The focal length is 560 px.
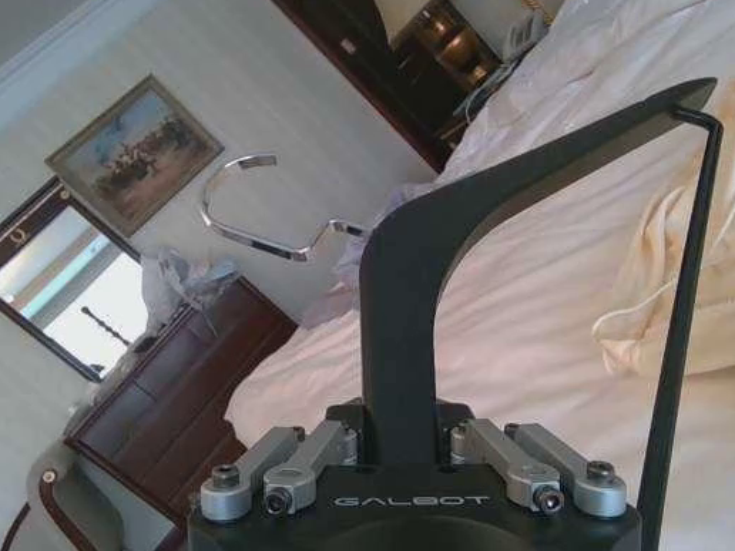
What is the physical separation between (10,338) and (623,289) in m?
3.270

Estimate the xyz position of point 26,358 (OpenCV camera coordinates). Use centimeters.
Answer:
(-183.2, 44.5, 297.4)

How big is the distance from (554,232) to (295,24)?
11.447 feet

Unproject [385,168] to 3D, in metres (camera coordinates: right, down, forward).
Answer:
(0.122, -0.733, 3.884)

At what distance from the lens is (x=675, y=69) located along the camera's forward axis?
2.742 ft

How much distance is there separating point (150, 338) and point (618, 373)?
2.754m

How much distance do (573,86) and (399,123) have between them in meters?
2.657

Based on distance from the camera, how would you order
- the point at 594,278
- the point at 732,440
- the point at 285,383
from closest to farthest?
the point at 732,440 → the point at 594,278 → the point at 285,383

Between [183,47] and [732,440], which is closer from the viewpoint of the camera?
[732,440]

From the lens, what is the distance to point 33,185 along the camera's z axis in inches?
121.42

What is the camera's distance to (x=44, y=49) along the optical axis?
3174 millimetres

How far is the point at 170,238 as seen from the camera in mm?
3321

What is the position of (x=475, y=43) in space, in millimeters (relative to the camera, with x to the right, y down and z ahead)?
(501, -1081, 2634)

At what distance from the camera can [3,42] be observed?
2.911 m

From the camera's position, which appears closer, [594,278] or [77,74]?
[594,278]

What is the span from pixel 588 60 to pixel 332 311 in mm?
811

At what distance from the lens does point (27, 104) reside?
312.4 cm

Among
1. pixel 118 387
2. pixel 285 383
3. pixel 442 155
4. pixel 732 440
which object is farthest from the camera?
pixel 442 155

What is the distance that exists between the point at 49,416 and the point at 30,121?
64.31 inches

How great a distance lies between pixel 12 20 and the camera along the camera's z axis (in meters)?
2.829

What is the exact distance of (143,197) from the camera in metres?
3.280

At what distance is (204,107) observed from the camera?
11.419 feet

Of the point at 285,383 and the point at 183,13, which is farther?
the point at 183,13
